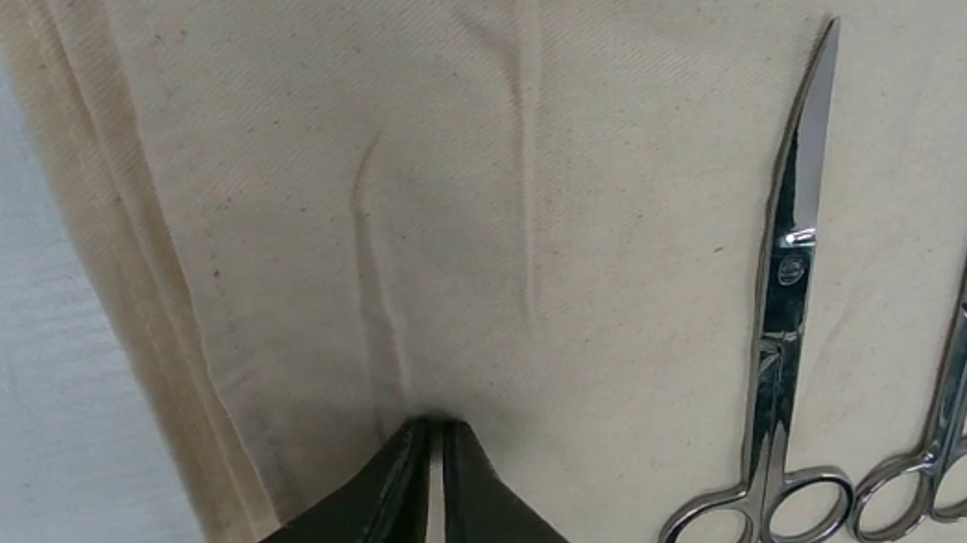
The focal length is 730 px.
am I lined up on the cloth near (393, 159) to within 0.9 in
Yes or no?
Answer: no
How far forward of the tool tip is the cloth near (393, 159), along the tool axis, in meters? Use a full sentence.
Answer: To be level with the cloth near (393, 159), the gripper must still advance 0.017 m.
